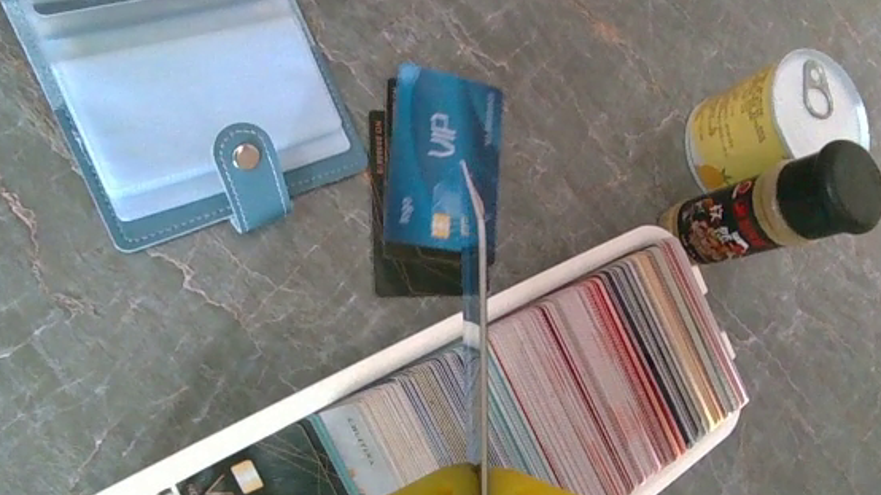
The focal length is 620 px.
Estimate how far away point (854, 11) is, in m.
0.457
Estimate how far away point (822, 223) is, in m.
0.262
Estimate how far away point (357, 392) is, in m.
0.222
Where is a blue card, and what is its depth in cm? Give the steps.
Location: (447, 115)
Edges: (436, 247), (455, 77)
Size in the image = sqrt((455 - 436)**2 + (247 - 77)**2) = 171 px
True size ~ 8.5 cm
Distance = focal length * true size / size in the image = 620 * 8.5 / 171 = 30.8 cm
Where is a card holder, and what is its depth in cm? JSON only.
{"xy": [151, 7], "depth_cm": 24.2}
